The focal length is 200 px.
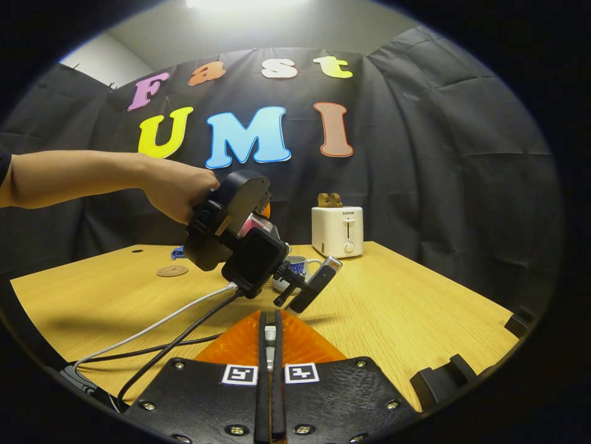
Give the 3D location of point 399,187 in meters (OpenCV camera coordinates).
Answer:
(0.404, -0.148, 0.672)

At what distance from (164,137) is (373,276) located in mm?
977

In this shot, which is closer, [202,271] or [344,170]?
[202,271]

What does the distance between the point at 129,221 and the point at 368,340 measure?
100.5cm

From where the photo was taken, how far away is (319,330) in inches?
8.39

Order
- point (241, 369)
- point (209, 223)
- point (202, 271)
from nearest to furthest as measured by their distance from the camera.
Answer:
point (241, 369)
point (209, 223)
point (202, 271)

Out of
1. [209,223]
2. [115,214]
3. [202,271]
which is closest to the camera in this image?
[209,223]

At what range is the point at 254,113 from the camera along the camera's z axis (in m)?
0.691

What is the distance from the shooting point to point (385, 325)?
0.205m

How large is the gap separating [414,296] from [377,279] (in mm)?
102

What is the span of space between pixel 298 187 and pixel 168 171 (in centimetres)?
57.6

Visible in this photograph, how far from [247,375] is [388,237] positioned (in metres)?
0.754

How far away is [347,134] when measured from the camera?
2.321 ft

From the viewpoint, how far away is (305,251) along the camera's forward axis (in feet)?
2.110

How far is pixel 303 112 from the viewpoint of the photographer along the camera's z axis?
0.695 meters

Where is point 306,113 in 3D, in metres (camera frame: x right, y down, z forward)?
(0.060, -0.500, 0.696)

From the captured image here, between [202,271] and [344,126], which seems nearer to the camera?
[202,271]

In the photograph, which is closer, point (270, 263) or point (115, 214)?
point (270, 263)

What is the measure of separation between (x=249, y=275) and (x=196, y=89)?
41.30 inches

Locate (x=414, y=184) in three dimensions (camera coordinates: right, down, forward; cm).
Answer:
(45.0, -15.8, 63.4)

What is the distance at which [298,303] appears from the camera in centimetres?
21.5

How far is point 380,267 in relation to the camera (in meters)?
0.439

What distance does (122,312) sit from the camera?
0.190m
